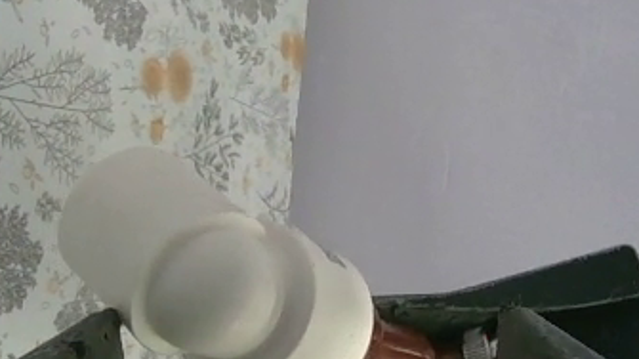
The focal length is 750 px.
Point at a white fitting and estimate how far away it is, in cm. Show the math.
Location: (266, 314)
Endpoints: (170, 352), (252, 218)
Apparent size = sqrt((252 - 170)**2 + (352 - 218)**2) = 157 px
Physical size ~ 3.1 cm
Distance from the camera = focal length * physical size / apparent size = 750 * 3.1 / 157 = 14.8 cm
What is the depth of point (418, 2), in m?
0.87
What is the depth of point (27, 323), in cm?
43.2
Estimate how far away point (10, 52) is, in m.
0.41
